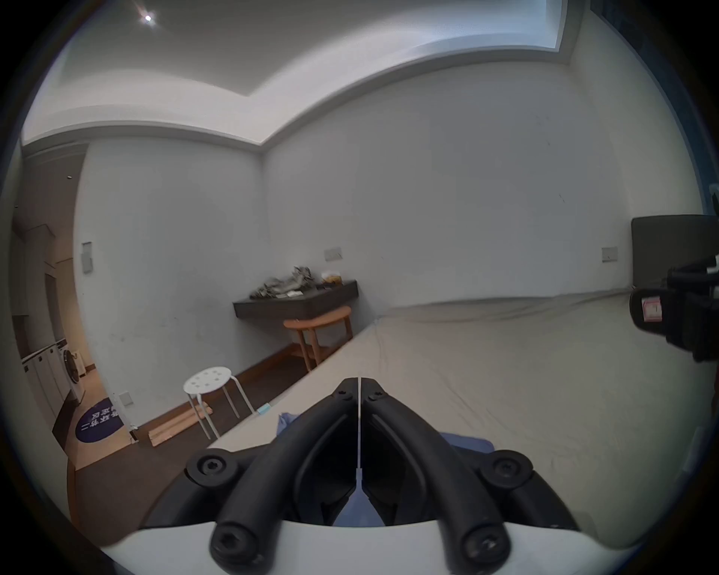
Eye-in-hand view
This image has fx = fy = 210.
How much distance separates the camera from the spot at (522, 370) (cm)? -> 53 centimeters
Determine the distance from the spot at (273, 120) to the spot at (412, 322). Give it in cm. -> 224 centimeters
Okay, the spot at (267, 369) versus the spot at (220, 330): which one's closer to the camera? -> the spot at (220, 330)
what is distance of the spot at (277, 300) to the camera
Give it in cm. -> 137 centimeters
